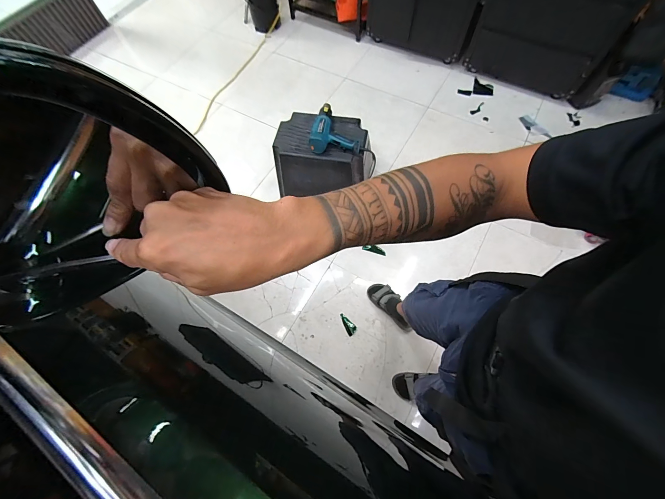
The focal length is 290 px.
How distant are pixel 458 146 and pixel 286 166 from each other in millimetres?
1098

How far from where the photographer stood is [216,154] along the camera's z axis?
176.7cm

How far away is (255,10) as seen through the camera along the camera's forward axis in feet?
6.989

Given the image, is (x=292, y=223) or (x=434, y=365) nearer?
(x=292, y=223)

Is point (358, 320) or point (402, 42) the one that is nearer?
point (358, 320)

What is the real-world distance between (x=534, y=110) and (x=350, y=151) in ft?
4.417

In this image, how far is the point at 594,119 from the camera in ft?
5.601

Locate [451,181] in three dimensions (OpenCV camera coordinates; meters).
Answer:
(0.102, -0.059, 0.248)

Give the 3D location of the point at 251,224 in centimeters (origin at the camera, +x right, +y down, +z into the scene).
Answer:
(-5.2, -1.6, 18.5)

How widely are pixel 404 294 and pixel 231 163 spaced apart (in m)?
1.261

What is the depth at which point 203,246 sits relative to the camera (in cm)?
17.1

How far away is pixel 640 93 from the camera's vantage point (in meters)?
1.645

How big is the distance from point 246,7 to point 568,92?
231.4cm

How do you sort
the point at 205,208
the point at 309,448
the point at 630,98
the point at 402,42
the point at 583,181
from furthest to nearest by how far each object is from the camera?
1. the point at 402,42
2. the point at 630,98
3. the point at 309,448
4. the point at 583,181
5. the point at 205,208

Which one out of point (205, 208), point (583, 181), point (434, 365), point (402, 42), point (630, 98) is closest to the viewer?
point (205, 208)

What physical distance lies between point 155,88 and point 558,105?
2.525 metres

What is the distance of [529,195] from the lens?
0.245 metres

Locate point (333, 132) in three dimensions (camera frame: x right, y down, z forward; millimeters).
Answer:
(5, -482, 1187)

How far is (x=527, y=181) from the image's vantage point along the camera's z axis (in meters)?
0.242

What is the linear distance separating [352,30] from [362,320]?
212.6 cm

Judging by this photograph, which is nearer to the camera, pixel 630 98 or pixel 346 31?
pixel 630 98

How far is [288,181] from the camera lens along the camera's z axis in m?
1.315

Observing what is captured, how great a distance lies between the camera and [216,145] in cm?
179.8
